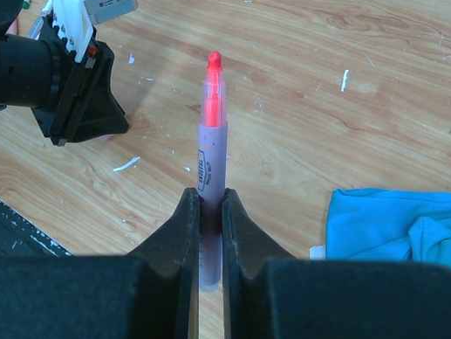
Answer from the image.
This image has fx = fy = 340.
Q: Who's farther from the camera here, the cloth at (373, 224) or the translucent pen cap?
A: The cloth
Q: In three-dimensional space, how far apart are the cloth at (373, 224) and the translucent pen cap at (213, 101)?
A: 8.4 in
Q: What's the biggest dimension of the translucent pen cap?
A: 1.0 in
